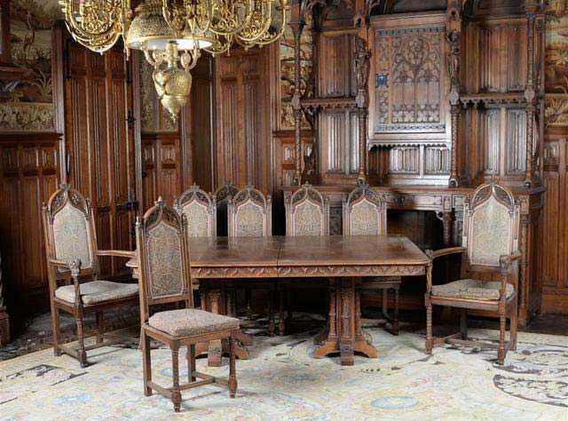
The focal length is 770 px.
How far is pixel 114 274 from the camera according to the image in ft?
26.3

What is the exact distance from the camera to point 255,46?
8328 millimetres

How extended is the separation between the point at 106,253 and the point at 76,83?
2.27 metres

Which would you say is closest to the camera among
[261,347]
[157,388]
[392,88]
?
[157,388]

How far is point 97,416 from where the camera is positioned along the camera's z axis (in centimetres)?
441

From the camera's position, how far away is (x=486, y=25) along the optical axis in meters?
6.89

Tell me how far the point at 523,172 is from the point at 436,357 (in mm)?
2211

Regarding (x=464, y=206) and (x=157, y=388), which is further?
(x=464, y=206)

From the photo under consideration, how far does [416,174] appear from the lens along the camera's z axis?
7.29 meters

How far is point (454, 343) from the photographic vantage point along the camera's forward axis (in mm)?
5656

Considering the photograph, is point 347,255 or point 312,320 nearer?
point 347,255

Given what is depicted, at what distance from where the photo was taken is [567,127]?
6.76m

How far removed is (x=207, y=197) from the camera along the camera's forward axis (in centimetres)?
666

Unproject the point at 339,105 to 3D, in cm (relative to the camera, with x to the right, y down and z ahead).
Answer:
(53, -100, 734)

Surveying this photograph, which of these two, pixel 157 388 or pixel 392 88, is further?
pixel 392 88

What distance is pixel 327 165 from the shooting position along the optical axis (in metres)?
7.66

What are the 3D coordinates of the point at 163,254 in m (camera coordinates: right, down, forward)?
(-0.74, 0.27, 4.76)

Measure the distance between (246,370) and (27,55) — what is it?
3665 mm

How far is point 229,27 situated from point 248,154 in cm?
386

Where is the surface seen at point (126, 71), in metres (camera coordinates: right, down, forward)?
(-1.65, -1.45, 8.04)

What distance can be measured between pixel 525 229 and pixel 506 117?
116 cm

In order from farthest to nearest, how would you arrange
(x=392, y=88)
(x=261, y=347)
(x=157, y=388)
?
(x=392, y=88) → (x=261, y=347) → (x=157, y=388)

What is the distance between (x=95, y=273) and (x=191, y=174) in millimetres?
2740
